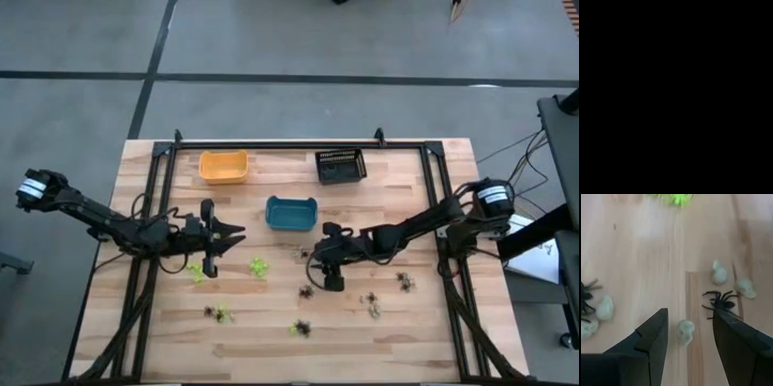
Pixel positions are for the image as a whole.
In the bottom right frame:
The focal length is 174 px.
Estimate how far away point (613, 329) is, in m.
0.13
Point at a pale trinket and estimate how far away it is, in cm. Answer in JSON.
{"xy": [685, 332], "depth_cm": 13.1}
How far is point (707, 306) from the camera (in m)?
0.14
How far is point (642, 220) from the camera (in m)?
0.17
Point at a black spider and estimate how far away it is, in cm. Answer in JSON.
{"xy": [722, 302], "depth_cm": 14.1}
